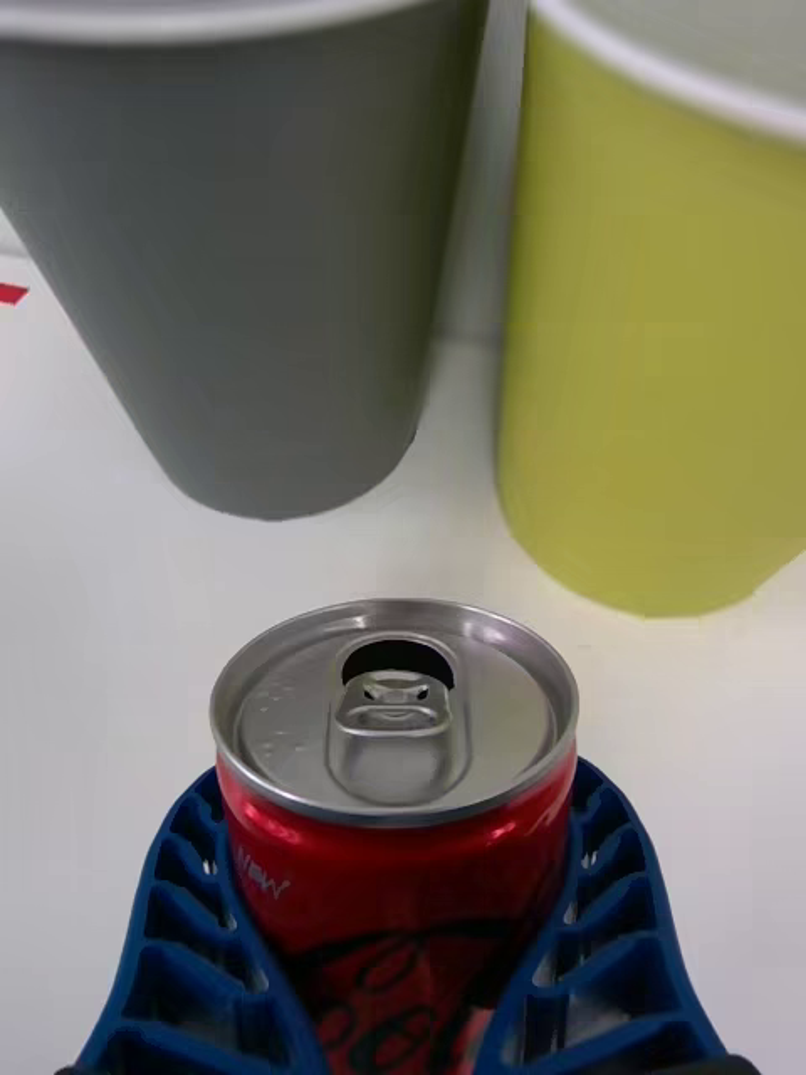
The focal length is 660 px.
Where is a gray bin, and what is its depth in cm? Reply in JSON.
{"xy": [252, 254], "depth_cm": 20.5}
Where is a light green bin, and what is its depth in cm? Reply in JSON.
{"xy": [657, 338], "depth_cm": 18.3}
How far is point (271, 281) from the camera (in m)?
0.215
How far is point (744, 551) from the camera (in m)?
0.262
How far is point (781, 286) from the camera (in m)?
0.152
